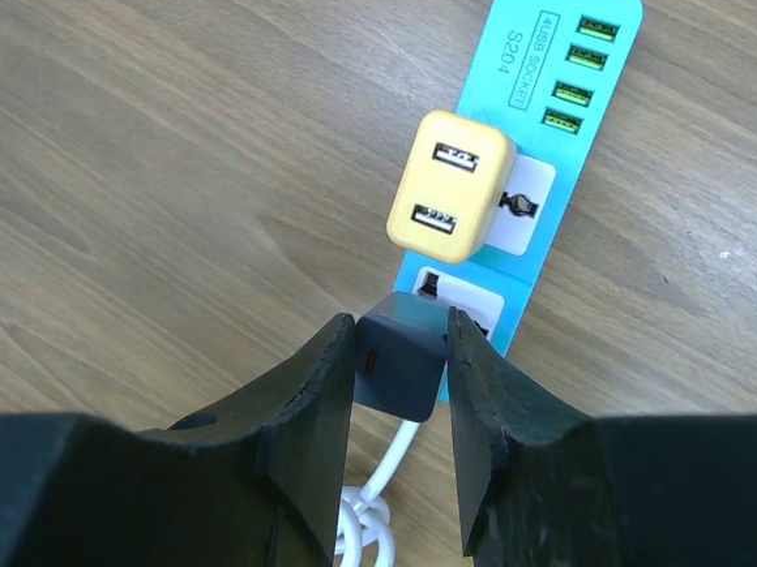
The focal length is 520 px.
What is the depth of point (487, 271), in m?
0.187
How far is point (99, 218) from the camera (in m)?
0.265
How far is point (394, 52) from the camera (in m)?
0.215
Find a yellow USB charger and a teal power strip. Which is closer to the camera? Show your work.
Yellow USB charger: at (460, 163), depth: about 14.1 cm
Teal power strip: at (561, 29), depth: about 17.0 cm
Comparison: 14.1 < 17.0
Closer: yellow USB charger
